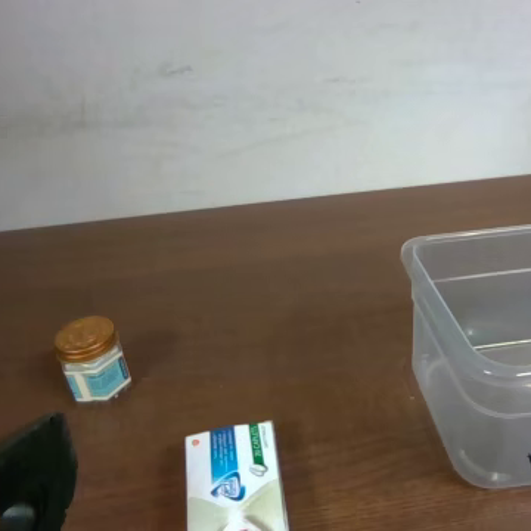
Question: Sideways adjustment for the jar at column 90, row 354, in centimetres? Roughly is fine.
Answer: Left: 15 centimetres

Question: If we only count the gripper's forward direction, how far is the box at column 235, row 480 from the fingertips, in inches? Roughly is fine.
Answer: Approximately 4 inches

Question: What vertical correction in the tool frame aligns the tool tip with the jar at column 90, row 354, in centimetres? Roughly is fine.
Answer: Down: 12 centimetres

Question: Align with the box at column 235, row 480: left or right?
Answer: Left

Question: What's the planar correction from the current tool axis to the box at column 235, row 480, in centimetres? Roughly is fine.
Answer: Left: 4 centimetres / down: 14 centimetres

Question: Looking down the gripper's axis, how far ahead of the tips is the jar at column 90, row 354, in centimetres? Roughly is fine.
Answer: Approximately 19 centimetres

